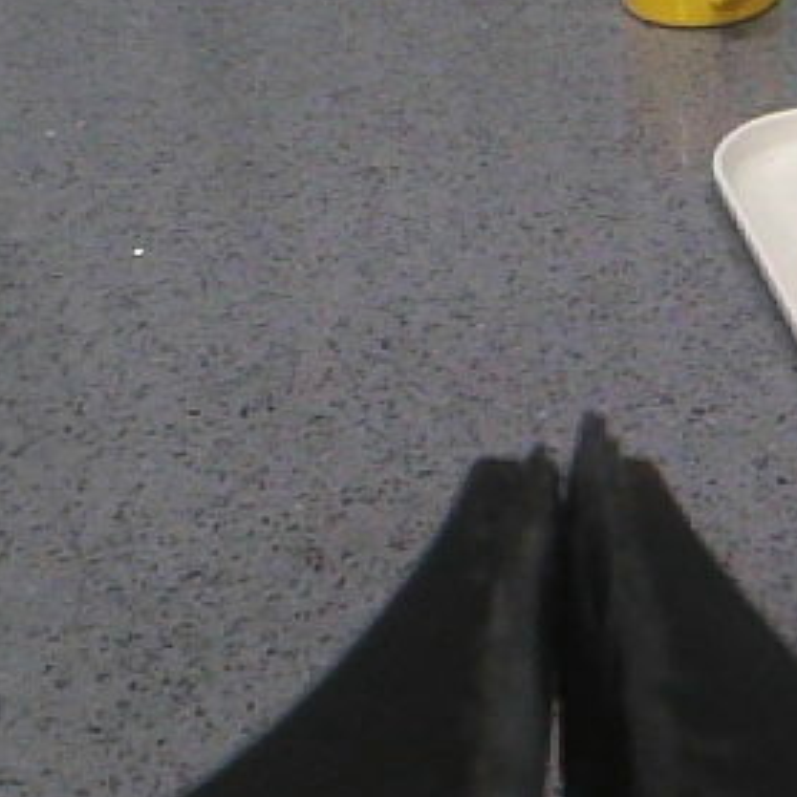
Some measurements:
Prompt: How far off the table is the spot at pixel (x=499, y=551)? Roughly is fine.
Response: Approximately 0.17m

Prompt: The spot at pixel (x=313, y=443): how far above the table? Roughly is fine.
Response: Approximately 0.00m

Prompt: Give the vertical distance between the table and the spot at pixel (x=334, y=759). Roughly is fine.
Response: Approximately 0.18m

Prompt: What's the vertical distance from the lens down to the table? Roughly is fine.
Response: Approximately 0.24m

